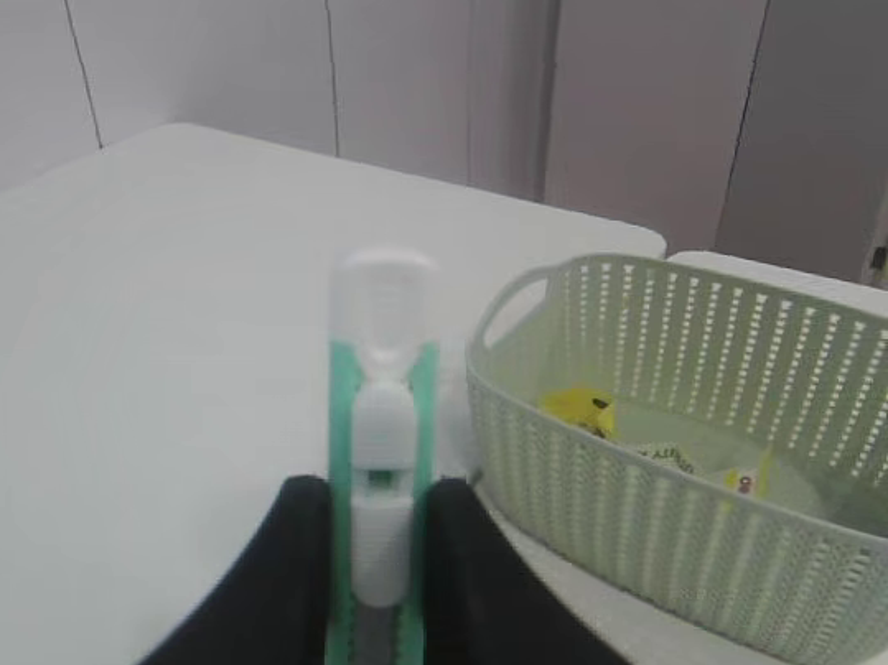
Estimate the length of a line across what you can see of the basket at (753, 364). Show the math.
Physical span ≈ 17.1 cm
Edge pixels: (652, 602), (730, 277)
Span in pixels = √((730 - 652)² + (602 - 277)²) = 334 px
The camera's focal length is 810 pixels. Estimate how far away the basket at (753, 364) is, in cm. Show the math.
Depth = focal length × physical span / span in pixels = 810 × 17.1 / 334 = 41.5 cm
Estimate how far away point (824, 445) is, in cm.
41.6
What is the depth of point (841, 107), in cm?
123.5
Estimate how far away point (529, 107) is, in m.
1.563
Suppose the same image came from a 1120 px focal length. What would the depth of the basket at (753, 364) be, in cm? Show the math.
Depth = focal length × physical span / span in pixels = 1120 × 17.1 / 334 = 57.3 cm
